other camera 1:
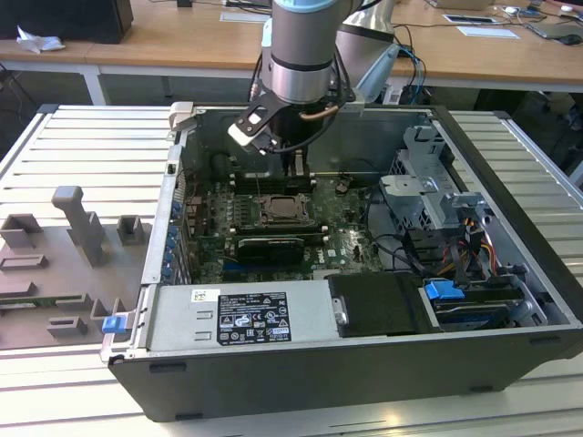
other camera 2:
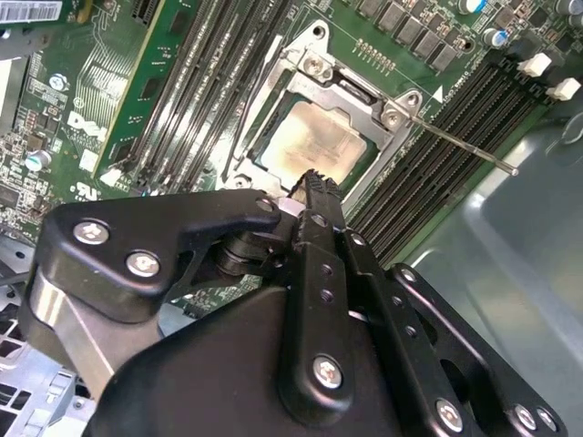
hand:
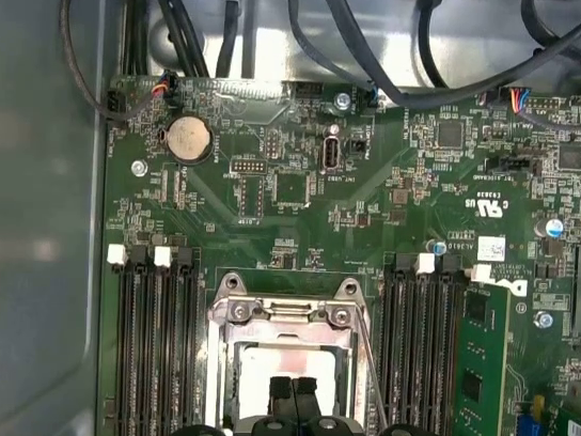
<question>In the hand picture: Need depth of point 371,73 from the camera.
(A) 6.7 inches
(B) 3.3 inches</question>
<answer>(A) 6.7 inches</answer>
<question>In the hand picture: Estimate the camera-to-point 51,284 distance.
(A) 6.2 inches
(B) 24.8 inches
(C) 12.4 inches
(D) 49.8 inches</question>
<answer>(A) 6.2 inches</answer>
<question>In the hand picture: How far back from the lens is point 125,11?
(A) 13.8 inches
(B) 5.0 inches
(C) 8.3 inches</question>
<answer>(C) 8.3 inches</answer>
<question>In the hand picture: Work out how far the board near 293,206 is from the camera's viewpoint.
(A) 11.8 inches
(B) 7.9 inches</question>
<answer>(B) 7.9 inches</answer>
